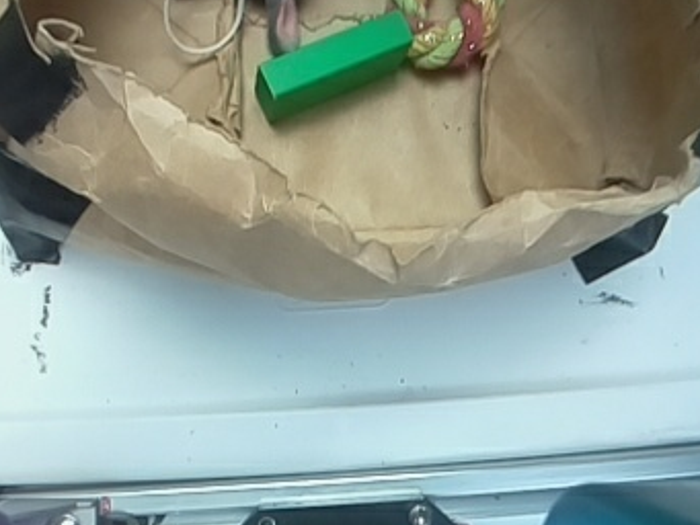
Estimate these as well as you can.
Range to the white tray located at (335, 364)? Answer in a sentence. From where the picture was taken, the white tray located at (335, 364) is about 0.277 metres away.
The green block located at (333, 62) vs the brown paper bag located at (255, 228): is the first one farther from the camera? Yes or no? Yes.
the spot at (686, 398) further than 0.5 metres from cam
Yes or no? No.
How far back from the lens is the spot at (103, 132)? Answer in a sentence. The z-distance from the camera to the spot at (103, 132) is 0.164 metres.
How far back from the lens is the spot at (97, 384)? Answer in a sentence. The spot at (97, 384) has a depth from the camera of 0.266 metres.
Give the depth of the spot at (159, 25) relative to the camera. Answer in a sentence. From where the picture was taken, the spot at (159, 25) is about 0.283 metres away.
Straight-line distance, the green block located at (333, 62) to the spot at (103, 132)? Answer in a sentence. In the real scene, the green block located at (333, 62) and the spot at (103, 132) are separated by 0.121 metres, point to point.
